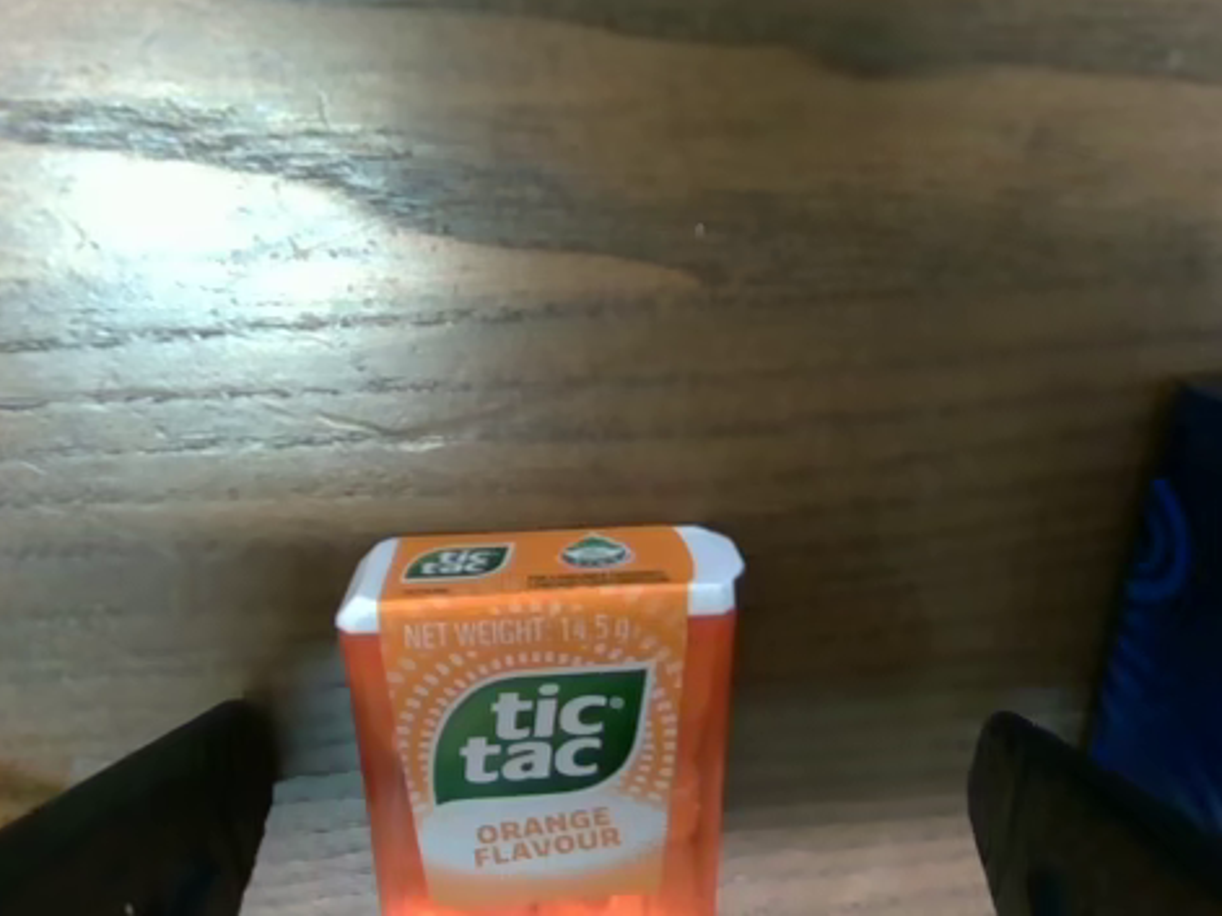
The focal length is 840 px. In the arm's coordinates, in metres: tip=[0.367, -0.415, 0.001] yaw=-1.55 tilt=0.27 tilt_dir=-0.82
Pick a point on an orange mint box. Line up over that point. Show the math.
Orange mint box: pixel (546, 738)
Where the gripper would land: (604, 762)
Offset right in the image: about -0.007 m
Offset up in the image: about 0.012 m
Image right, in the arm's axes = (cos(yaw), sin(yaw)) = (cos(-1.55), sin(-1.55)) = (0.021, -1.000)
Image up, in the arm's axes = (-sin(yaw), cos(yaw)) = (1.000, 0.021)
Move = offset right * image right + offset up * image up = -0.007 * (0.021, -1.000) + 0.012 * (1.000, 0.021) = (0.012, 0.007) m
Target = tip + move = (0.367, -0.415) + (0.012, 0.007) = (0.379, -0.408) m
Length of the move = sqrt(0.012^2 + 0.007^2) = 0.014 m
Already lined up (within 0.02 m)? 0.014 < 0.02, so yes
